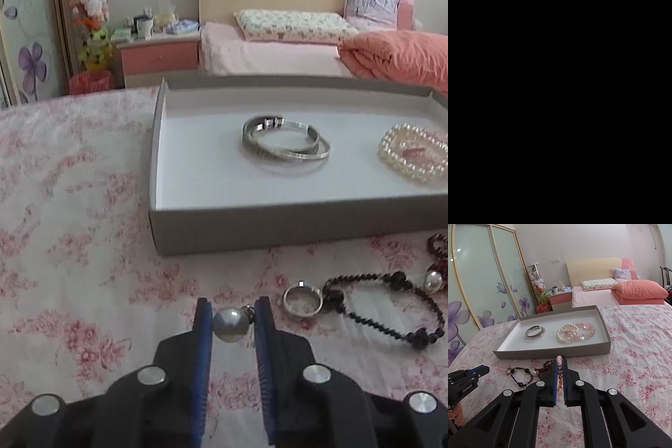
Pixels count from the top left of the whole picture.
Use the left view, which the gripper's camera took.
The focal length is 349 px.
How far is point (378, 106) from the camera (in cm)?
35.8
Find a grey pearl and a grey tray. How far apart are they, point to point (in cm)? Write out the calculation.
Grey pearl: pixel (230, 323), depth ~ 12.2 cm
Grey tray: pixel (347, 226), depth ~ 20.1 cm
Difference across the image ~ 7.7 cm
Depth difference = 20.1 - 12.2 = 7.9 cm
Straight-line distance = sqrt(difference across the image**2 + depth difference**2) = sqrt(7.7**2 + 7.9**2) = 11.0 cm
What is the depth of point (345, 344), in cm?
15.9
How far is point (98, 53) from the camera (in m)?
1.764
